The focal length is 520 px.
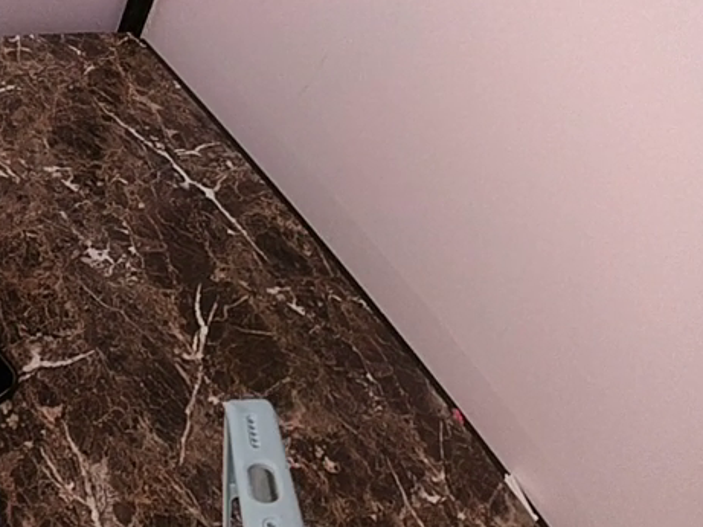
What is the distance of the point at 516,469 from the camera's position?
0.53 m

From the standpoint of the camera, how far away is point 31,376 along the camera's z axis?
1.017 feet

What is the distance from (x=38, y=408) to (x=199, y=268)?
0.666ft

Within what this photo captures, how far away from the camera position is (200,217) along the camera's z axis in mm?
510

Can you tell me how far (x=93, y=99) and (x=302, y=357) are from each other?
1.279 feet

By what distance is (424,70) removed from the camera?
0.50m

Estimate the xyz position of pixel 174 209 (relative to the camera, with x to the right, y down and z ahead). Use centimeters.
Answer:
(-17.4, -5.5, 49.6)

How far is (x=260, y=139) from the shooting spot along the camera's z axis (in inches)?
25.23

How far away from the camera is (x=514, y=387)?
20.36 inches

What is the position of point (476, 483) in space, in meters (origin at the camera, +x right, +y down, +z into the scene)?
(0.129, 0.214, 0.478)

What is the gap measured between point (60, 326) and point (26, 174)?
174mm

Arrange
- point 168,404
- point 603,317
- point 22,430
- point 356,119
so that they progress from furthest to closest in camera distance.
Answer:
point 356,119 → point 603,317 → point 168,404 → point 22,430

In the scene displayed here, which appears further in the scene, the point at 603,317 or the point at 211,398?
the point at 603,317

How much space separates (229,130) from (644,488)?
655 millimetres

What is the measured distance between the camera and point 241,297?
0.47 meters

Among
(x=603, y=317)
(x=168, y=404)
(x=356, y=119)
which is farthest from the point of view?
(x=356, y=119)

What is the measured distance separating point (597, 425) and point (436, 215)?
269 millimetres

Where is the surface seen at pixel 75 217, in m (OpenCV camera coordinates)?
(-0.245, -0.045, 0.422)

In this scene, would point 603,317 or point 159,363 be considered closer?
point 159,363

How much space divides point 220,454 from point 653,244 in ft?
1.31

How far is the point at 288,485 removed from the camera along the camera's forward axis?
0.321 ft

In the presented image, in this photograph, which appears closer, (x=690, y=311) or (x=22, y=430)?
(x=22, y=430)

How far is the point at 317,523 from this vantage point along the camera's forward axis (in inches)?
14.21
